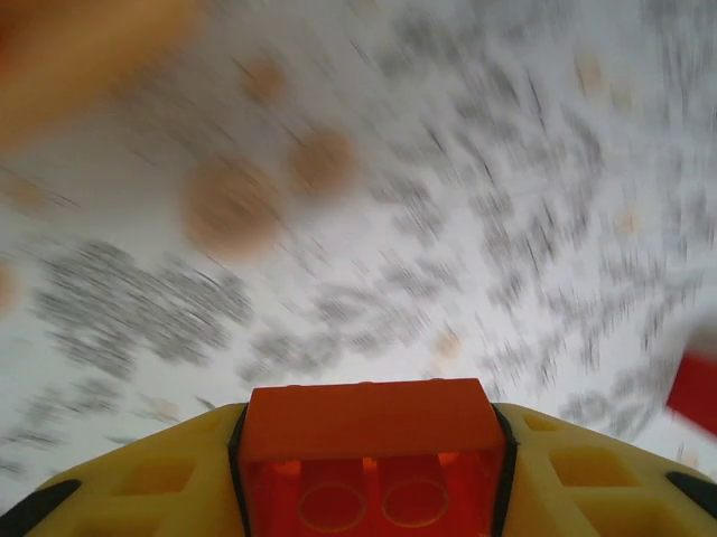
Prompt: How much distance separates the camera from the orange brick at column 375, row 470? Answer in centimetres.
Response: 7.6

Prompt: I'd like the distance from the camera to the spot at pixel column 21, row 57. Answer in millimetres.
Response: 159

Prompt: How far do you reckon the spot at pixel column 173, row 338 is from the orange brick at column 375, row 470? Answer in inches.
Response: 5.4

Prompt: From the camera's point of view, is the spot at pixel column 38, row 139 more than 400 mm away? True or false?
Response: false

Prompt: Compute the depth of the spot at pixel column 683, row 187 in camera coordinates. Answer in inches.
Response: 7.7

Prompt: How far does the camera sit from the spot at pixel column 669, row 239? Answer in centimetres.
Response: 19.9

